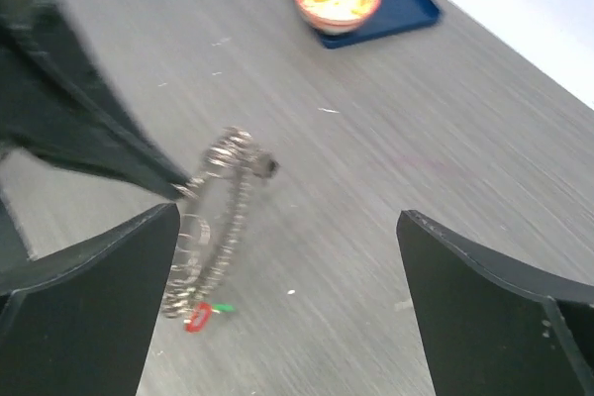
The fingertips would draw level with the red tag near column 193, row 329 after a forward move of 1.5 inches.
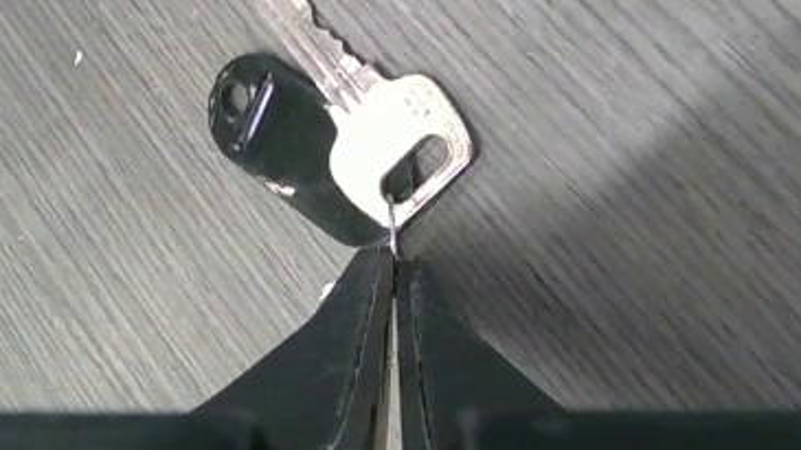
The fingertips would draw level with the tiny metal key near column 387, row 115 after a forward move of 0.9 inches.
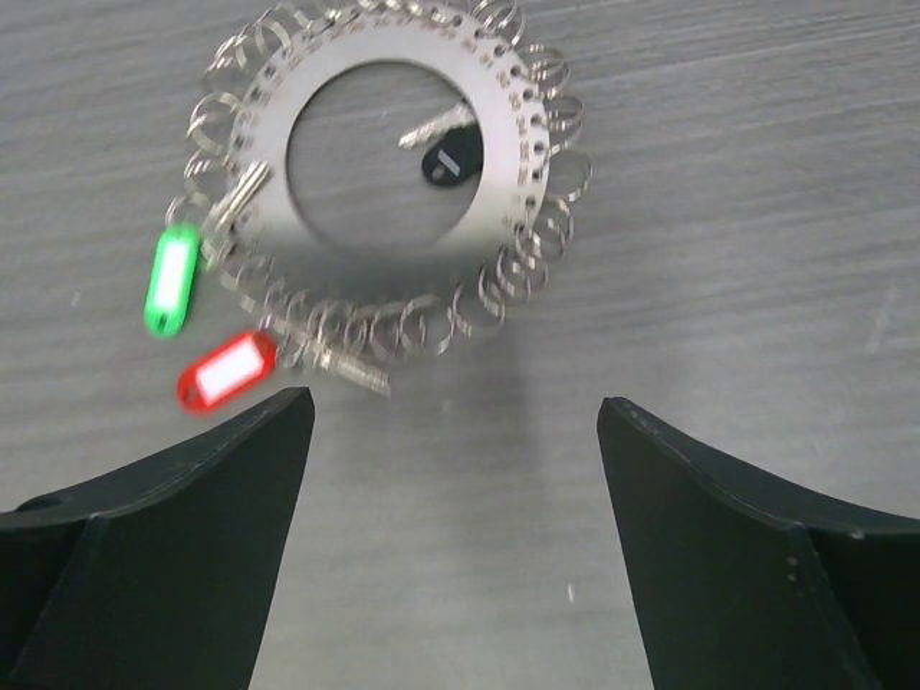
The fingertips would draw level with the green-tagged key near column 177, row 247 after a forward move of 4.1 inches.
